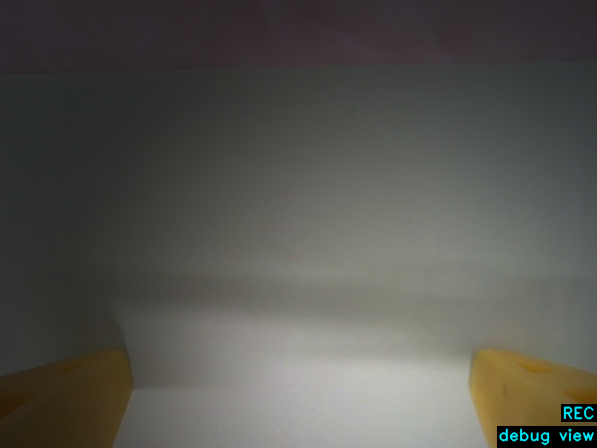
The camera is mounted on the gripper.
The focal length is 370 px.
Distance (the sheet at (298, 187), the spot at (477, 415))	79 millimeters.
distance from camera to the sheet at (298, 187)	81 millimeters.
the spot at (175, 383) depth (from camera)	94 millimeters.
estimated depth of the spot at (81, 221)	82 millimeters.
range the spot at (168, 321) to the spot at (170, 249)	19 millimeters.
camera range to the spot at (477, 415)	99 millimeters.
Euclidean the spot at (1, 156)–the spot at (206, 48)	50 millimeters.
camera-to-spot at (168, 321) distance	89 millimeters.
